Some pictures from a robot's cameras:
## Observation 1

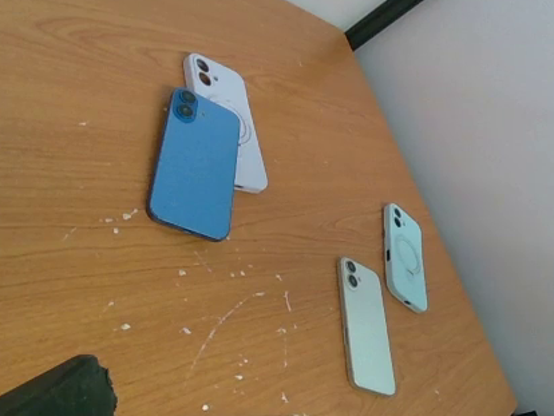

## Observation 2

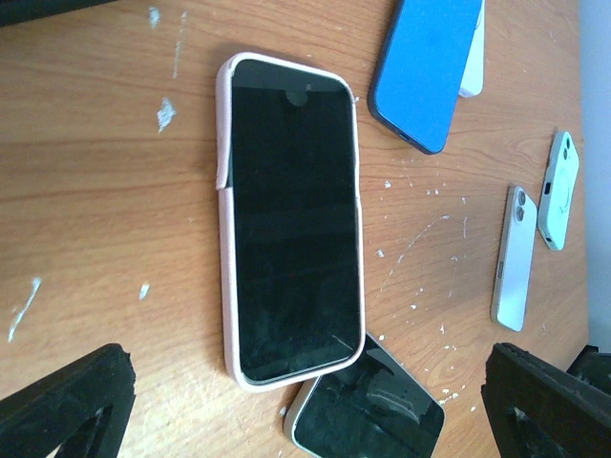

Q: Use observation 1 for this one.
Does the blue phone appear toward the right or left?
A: Left.
